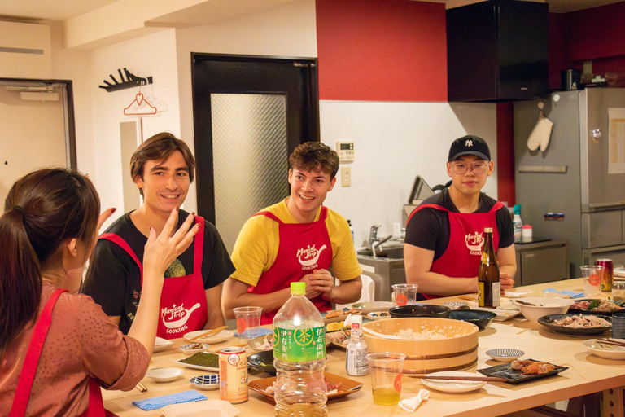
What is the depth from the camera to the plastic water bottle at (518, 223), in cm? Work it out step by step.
Edge pixels: (516, 204), (519, 242)
Real span across the line of sight ≈ 31.7 cm
Span in pixels = sqrt((519 - 516)^2 + (242 - 204)^2) = 38 px
Focal length ≈ 670 px
Depth = focal length * real span / span in pixels = 670 * 31.7 / 38 = 558.9 cm
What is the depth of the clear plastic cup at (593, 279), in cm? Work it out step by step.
Edge pixels: (591, 265), (591, 297)
Real span across the line of sight ≈ 14.3 cm
Span in pixels = 297 - 265 = 32 px
Depth = focal length * real span / span in pixels = 670 * 14.3 / 32 = 299.4 cm
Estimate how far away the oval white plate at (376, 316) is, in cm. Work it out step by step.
Edge pixels: (366, 316), (389, 314)
Real span across the line of sight ≈ 9.3 cm
Span in pixels = sqrt((389 - 366)^2 + (316 - 314)^2) = 23 px
Depth = focal length * real span / span in pixels = 670 * 9.3 / 23 = 270.9 cm
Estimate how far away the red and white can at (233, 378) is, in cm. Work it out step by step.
Edge pixels: (231, 346), (233, 404)
Real span across the line of sight ≈ 15.4 cm
Span in pixels = sqrt((233 - 231)^2 + (404 - 346)^2) = 58 px
Depth = focal length * real span / span in pixels = 670 * 15.4 / 58 = 177.9 cm
